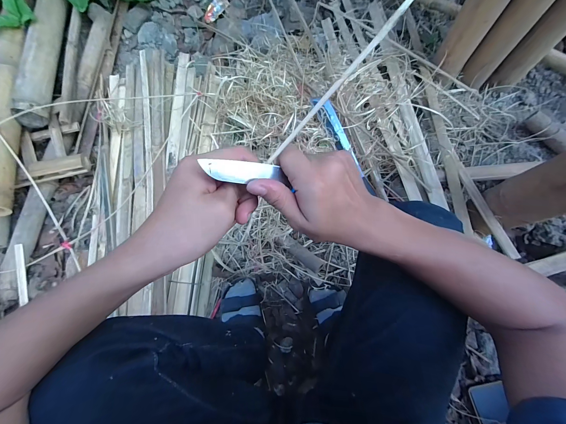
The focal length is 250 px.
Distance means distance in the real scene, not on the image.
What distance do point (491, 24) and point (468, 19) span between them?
60 mm

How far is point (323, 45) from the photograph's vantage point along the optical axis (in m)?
0.85

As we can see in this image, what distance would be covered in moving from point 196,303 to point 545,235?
91.7 cm

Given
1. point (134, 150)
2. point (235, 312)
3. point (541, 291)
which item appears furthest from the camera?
point (134, 150)

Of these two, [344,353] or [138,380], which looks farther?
[344,353]

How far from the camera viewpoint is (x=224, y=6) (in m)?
0.93

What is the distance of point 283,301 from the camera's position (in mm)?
653

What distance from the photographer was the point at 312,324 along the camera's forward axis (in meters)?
0.65

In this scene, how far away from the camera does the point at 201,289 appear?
0.66m

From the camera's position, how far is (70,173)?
0.69m

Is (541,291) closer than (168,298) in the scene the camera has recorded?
Yes

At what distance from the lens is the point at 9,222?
2.347 feet

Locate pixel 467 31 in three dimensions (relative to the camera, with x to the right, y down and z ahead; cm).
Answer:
(46.0, -45.2, 61.4)

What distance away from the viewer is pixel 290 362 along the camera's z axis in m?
0.63

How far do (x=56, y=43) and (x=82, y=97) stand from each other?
0.543 feet

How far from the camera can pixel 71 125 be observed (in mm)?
727

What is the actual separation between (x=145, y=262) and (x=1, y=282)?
31.87 inches

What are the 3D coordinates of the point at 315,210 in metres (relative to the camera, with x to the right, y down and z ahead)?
(0.028, -0.001, 0.209)

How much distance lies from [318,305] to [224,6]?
110.7 centimetres

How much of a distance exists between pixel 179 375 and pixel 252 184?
0.874ft

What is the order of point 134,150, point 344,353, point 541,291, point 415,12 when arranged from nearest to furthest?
point 541,291
point 344,353
point 134,150
point 415,12

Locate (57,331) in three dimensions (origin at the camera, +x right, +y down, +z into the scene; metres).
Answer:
(-0.175, 0.093, 0.191)

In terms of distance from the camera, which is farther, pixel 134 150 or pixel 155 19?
pixel 155 19
